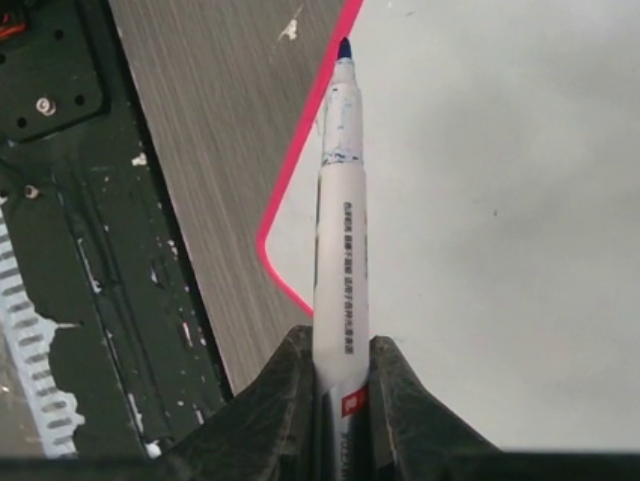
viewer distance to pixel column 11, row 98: 40.4 centimeters.
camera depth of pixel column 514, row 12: 19.0 centimeters.
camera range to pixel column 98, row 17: 39.8 centimeters.
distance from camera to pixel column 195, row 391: 39.7 centimeters.
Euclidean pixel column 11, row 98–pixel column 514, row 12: 32.3 centimeters.
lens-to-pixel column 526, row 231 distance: 23.4 centimeters.
